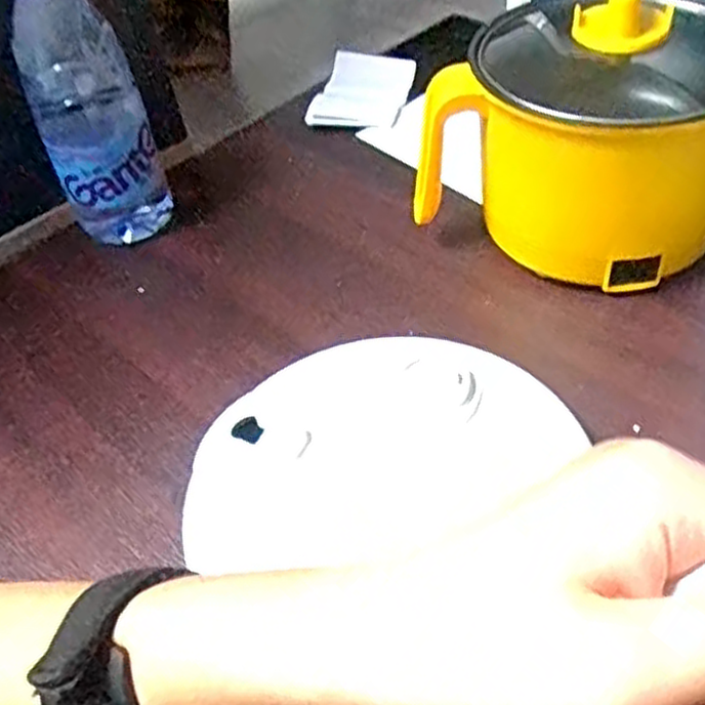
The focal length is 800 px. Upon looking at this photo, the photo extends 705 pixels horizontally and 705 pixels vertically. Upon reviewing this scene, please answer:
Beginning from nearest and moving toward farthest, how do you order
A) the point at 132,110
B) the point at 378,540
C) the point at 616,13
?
the point at 378,540 → the point at 616,13 → the point at 132,110

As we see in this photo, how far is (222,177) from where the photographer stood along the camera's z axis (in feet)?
2.181

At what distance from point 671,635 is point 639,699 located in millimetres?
14

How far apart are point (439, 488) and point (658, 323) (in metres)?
0.186

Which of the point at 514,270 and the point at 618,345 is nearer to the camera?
the point at 618,345

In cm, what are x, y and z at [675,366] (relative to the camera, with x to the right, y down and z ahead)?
(18.6, 0.8, 45.4)

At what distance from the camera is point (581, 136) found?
0.452 m

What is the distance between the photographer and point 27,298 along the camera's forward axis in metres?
0.615

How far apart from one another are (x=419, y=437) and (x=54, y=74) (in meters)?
0.327

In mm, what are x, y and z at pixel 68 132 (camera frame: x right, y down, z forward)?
(-188, -145, 540)

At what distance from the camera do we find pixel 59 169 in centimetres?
54.1

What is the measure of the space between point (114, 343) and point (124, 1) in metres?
0.272

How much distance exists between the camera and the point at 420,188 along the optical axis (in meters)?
0.531

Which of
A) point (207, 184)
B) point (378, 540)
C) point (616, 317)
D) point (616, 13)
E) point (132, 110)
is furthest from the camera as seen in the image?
point (207, 184)

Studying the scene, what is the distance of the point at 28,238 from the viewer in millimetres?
593

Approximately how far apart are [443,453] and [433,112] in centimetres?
21.9

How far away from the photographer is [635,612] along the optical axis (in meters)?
0.162

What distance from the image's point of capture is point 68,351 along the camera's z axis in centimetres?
67.3

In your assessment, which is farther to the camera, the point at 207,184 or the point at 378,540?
the point at 207,184

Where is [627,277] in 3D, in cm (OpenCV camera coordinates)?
(17.1, -4.7, 49.1)

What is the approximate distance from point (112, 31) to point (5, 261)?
0.610ft

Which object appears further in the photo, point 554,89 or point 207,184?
point 207,184

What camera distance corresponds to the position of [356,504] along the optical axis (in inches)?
15.56
